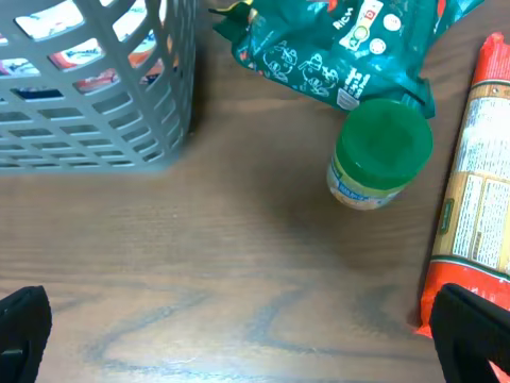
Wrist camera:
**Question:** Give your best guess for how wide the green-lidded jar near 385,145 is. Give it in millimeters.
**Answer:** Approximately 59 millimeters.

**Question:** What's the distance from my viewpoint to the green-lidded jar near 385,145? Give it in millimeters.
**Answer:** Approximately 249 millimeters.

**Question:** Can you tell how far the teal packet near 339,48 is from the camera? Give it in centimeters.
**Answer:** Approximately 29.2 centimeters.

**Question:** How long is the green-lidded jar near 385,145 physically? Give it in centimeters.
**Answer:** Approximately 9.3 centimeters.

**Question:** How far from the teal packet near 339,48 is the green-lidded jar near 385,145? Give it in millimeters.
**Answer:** Approximately 100 millimeters.

